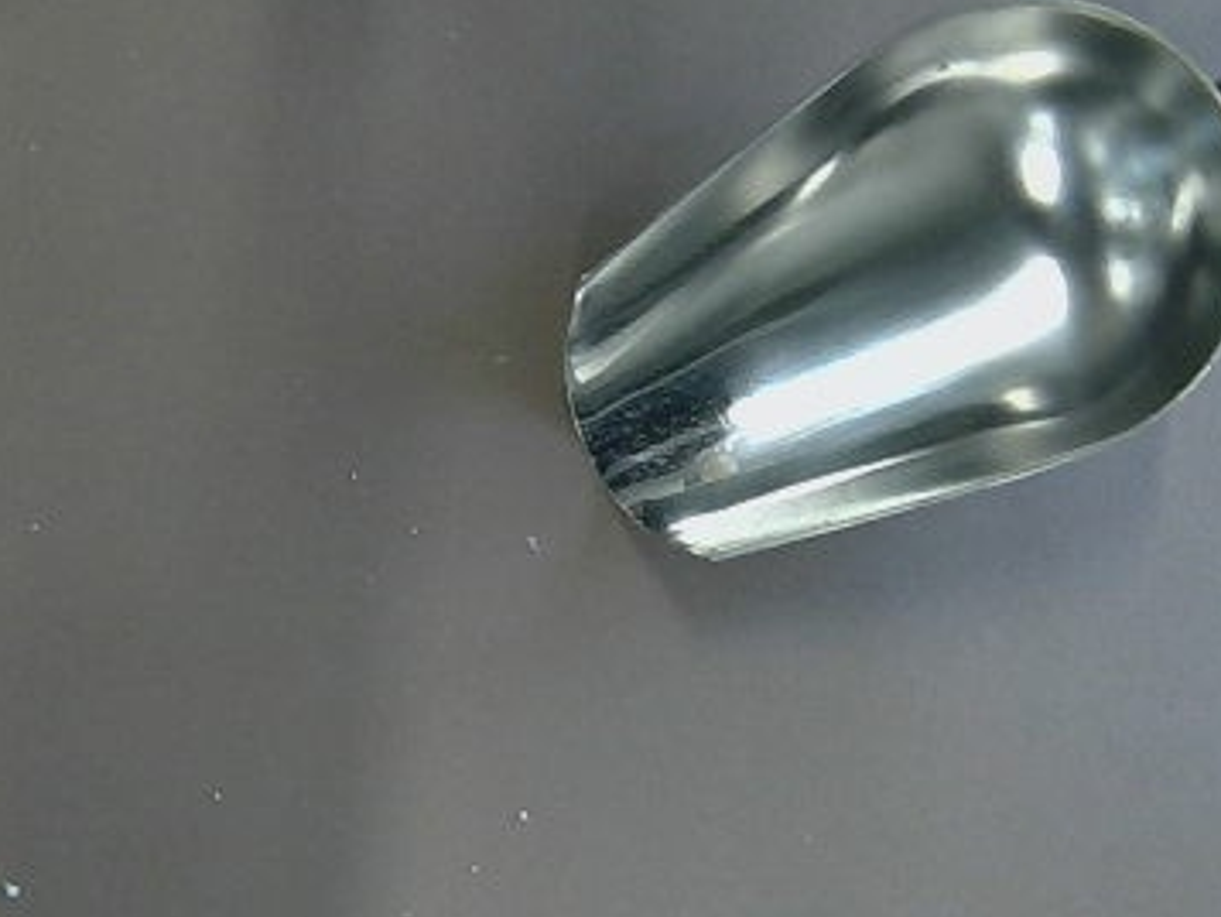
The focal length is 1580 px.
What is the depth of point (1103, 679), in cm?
36.2
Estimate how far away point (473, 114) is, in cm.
37.1
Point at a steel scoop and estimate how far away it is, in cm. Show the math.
Pixel: (973, 268)
Edge pixels: (1047, 1), (1178, 394)
Apparent span = √((1178 - 1047)² + (394 - 1)²) = 414 px
Actual span ≈ 8.7 cm
Distance = focal length × actual span / apparent span = 1580 × 8.7 / 414 = 33.2 cm
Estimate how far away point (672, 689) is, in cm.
36.3
